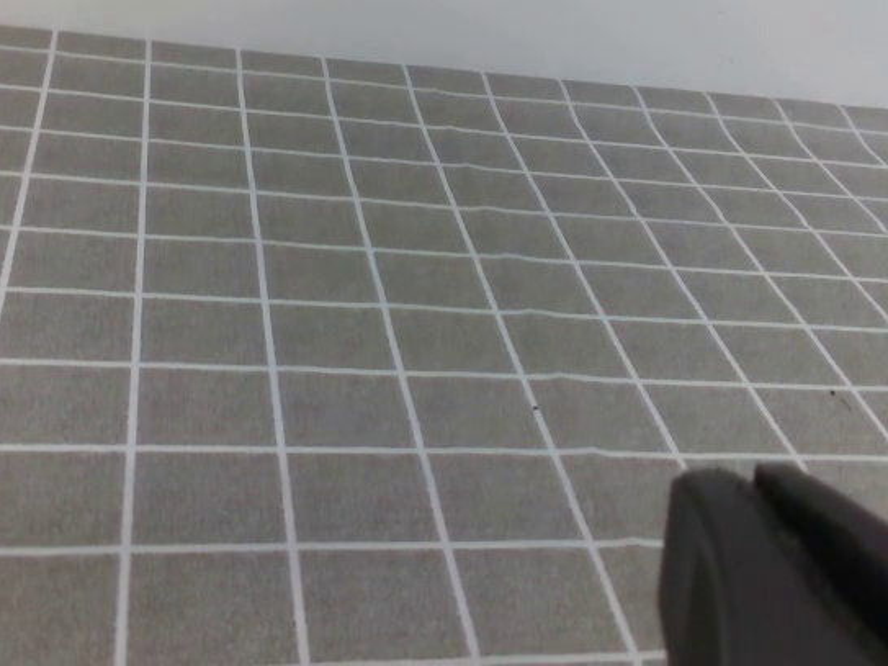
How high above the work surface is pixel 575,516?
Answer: about 0.0 centimetres
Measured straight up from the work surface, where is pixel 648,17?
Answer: about 4.5 centimetres
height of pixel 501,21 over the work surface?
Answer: about 3.3 centimetres
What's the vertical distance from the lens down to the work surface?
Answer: about 23.3 centimetres
